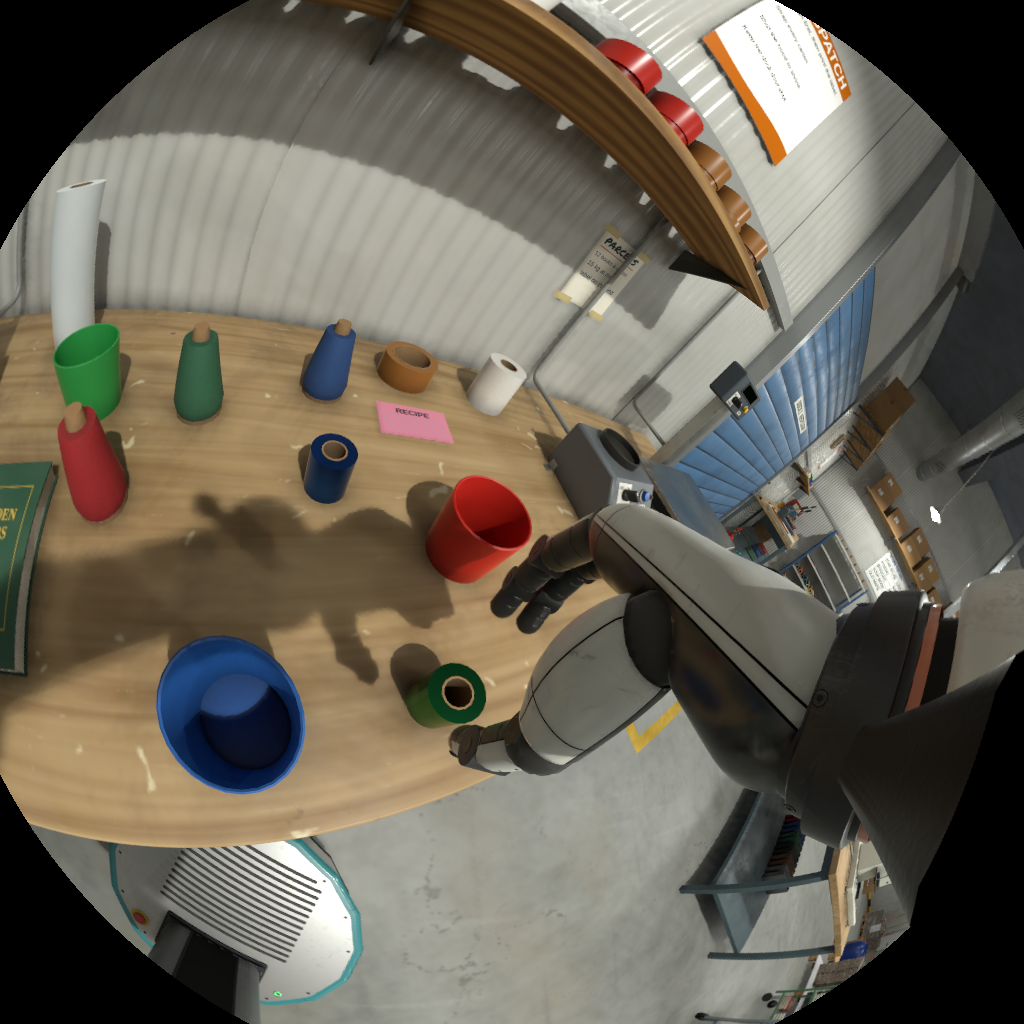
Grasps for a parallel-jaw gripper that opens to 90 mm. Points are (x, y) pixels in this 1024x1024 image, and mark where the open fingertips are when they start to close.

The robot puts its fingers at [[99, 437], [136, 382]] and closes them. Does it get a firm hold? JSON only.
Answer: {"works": false, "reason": "finger_hits_object"}

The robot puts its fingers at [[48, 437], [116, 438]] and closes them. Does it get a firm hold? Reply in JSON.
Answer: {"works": true}

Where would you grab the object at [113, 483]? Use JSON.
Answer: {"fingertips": [[47, 462], [115, 421]]}

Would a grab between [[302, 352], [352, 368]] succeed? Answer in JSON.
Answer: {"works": false, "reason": "misses"}

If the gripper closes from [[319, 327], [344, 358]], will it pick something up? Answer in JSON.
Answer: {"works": true}

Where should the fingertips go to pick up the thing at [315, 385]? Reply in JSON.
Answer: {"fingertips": [[315, 335], [361, 350]]}

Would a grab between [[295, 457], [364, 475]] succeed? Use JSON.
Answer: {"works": true}

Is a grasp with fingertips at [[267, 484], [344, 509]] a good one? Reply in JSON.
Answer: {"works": false, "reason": "misses"}

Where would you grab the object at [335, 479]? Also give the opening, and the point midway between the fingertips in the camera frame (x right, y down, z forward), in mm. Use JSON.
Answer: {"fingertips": [[299, 461], [359, 478]], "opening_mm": 74, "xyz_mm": [-204, -47, 349]}

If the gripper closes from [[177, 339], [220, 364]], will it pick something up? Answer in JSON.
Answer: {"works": true}

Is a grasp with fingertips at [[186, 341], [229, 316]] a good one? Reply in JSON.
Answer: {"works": false, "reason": "finger_hits_object"}

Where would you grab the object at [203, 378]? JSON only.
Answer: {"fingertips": [[172, 356], [227, 351]]}

